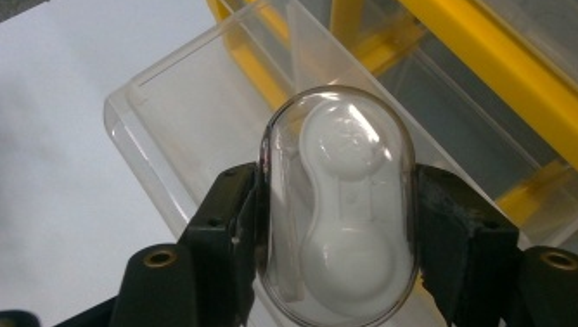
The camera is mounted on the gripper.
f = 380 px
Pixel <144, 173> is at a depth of 0.123 m.
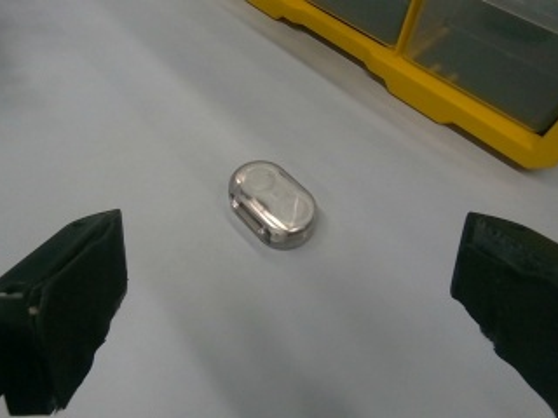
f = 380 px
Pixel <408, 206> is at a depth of 0.262 m.
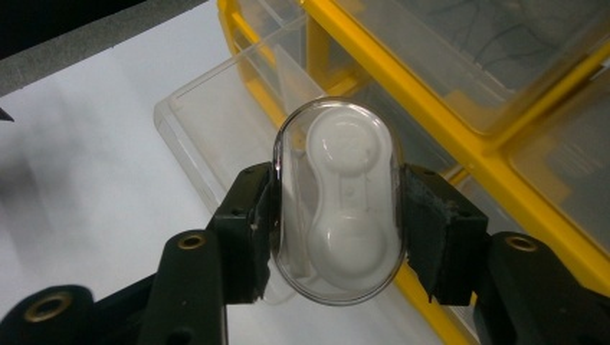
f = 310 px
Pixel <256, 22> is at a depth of 0.266 m.
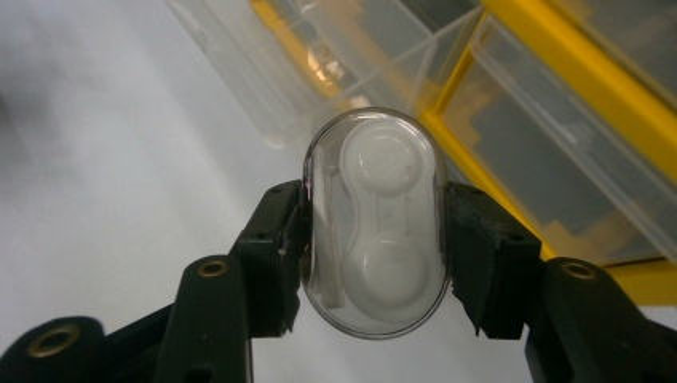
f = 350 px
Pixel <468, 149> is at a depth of 0.207 m.
